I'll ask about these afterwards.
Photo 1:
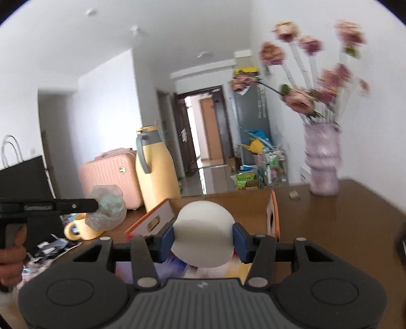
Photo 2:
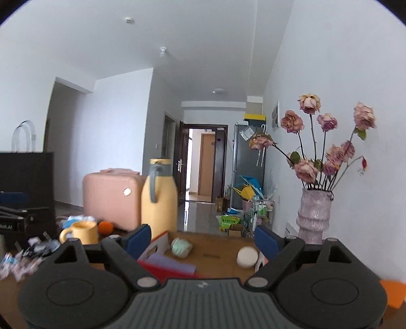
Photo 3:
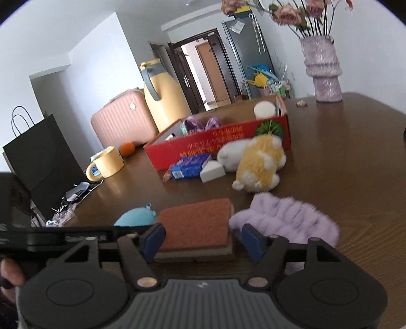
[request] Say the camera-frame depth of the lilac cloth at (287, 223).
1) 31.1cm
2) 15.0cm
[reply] 2) 15.0cm
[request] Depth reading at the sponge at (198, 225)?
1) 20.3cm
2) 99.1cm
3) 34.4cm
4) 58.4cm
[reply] 1) 20.3cm
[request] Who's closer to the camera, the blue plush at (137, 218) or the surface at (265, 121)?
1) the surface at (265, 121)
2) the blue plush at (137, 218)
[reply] 2) the blue plush at (137, 218)
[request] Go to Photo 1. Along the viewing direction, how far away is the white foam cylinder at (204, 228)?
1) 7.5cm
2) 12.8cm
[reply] 2) 12.8cm
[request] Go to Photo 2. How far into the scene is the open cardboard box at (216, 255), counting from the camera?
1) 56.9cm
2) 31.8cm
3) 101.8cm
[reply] 1) 56.9cm
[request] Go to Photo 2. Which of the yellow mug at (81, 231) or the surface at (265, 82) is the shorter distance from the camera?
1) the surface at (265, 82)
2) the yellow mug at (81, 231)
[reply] 2) the yellow mug at (81, 231)
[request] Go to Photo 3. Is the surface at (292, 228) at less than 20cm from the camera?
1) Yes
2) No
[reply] 1) Yes
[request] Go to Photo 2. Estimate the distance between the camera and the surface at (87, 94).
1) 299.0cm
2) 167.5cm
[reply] 1) 299.0cm
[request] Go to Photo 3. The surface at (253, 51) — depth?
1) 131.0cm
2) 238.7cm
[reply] 2) 238.7cm
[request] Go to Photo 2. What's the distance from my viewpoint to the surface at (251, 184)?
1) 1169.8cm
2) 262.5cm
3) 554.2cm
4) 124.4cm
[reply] 2) 262.5cm
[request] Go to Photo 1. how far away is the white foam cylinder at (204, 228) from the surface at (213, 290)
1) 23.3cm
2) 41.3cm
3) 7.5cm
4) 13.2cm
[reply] 3) 7.5cm
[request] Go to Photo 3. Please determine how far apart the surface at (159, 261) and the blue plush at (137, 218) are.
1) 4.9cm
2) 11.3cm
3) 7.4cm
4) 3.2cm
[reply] 3) 7.4cm
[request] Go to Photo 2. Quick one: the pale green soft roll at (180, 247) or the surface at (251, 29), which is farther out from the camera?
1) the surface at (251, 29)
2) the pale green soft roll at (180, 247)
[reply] 1) the surface at (251, 29)
